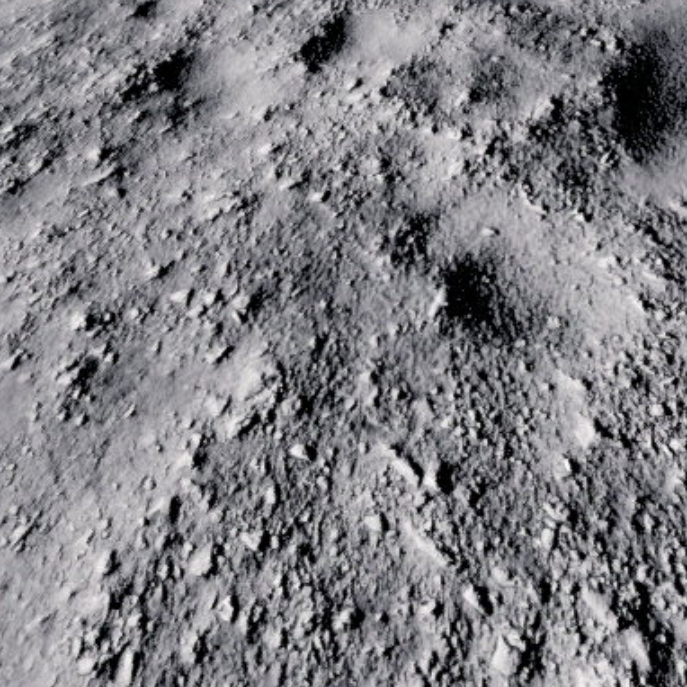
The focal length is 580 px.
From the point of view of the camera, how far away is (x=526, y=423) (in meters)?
1.72

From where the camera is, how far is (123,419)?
205 centimetres

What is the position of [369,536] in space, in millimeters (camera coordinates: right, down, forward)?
(78, 513, 1630)

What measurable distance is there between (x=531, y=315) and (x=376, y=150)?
1.22m

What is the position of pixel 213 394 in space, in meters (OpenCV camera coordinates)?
(-0.44, 0.16, 2.03)

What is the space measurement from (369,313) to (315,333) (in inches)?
8.2

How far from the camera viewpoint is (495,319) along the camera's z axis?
77.1 inches

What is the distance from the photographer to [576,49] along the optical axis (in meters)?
2.76

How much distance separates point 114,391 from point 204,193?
1.11 meters

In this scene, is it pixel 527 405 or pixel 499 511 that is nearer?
pixel 499 511

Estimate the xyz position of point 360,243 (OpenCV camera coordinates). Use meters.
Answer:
(0.08, -0.42, 2.33)

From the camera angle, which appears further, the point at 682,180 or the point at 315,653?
the point at 682,180

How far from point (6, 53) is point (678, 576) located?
17.9 ft

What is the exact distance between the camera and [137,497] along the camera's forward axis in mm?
1864

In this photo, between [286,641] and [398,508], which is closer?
[286,641]

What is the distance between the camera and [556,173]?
228 cm

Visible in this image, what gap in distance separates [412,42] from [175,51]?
5.74 feet

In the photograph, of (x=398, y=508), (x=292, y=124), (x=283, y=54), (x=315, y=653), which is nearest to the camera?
(x=315, y=653)

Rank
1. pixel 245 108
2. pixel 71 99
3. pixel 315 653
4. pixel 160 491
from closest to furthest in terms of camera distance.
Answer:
pixel 315 653 < pixel 160 491 < pixel 245 108 < pixel 71 99

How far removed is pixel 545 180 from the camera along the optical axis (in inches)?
89.6

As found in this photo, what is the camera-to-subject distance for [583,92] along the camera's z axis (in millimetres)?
2546

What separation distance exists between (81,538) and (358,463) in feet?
2.77

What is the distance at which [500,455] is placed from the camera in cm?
168
